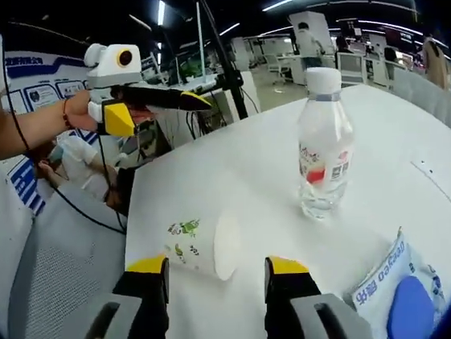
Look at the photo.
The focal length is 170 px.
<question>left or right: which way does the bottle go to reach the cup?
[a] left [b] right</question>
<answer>a</answer>
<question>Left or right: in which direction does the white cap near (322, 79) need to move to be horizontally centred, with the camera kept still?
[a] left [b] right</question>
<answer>a</answer>
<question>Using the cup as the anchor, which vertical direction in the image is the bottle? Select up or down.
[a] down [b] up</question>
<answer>b</answer>
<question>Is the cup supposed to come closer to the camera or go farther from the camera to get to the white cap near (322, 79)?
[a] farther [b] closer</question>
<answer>b</answer>
